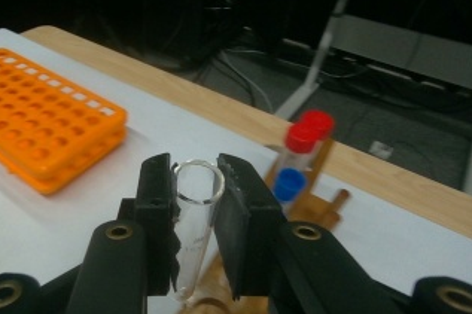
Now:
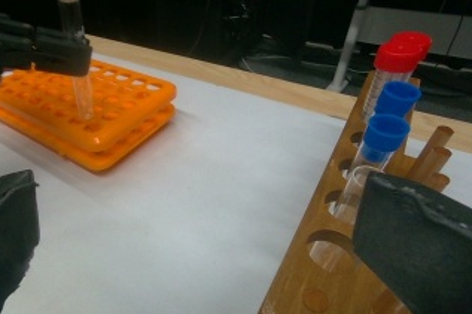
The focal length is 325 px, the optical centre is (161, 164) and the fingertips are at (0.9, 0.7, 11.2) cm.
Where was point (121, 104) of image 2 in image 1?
[73, 128]
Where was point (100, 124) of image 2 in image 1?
[49, 149]
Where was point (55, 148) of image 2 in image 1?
[5, 165]
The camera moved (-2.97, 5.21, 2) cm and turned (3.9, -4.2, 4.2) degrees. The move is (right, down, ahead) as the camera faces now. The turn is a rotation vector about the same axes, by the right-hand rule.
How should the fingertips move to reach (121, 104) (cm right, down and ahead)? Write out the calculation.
Same point in image 1: (73, 128)
Lens distortion: small
With the camera's turn undone = (73, 128) rotated by (-3.9, 4.2, -4.2) degrees = (97, 156)
Parallax in y = 156 - 104 = 52 px
Pixels from centre = 156 - 164 = -8 px
Depth = (focal length × move down - pixels from centre × move ahead) / parallax = (325 × 5.21 - (-8) × 2) / 52 = (1693.25 - (-16)) / 52 = 1709.25 / 52 = 32.9 cm
Right of the camera = (x - centre x) × depth / focal length = (121 - 161) × 32.9 / 325 = -4.0 cm
Down from the camera = (y - centre y) × depth / focal length = (104 - 164) × 32.9 / 325 = -6.1 cm
From the fingertips = (right, down, depth) - fingertips = (-4.0, -6.1, 32.9) - (0.9, 0.7, 11.2) = (-4.9, -6.8, 21.7) cm
Would the fingertips close on that exact spot? no
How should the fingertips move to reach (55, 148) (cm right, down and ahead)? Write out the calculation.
Same point in image 1: (5, 165)
Lens distortion: small
With the camera's turn undone = (5, 165) rotated by (-3.9, 4.2, -4.2) degrees = (34, 197)
Parallax in y = 197 - 148 = 49 px
Pixels from centre = 197 - 164 = 33 px
Depth = (focal length × move down - pixels from centre × move ahead) / parallax = (325 × 5.21 - 33 × 2) / 49 = (1693.25 - 66) / 49 = 1627.25 / 49 = 33.2 cm
Right of the camera = (x - centre x) × depth / focal length = (55 - 161) × 33.2 / 325 = -10.8 cm
Down from the camera = (y - centre y) × depth / focal length = (148 - 164) × 33.2 / 325 = -1.6 cm
From the fingertips = (right, down, depth) - fingertips = (-10.8, -1.6, 33.2) - (0.9, 0.7, 11.2) = (-11.7, -2.3, 22.0) cm
Would the fingertips close on that exact spot? no
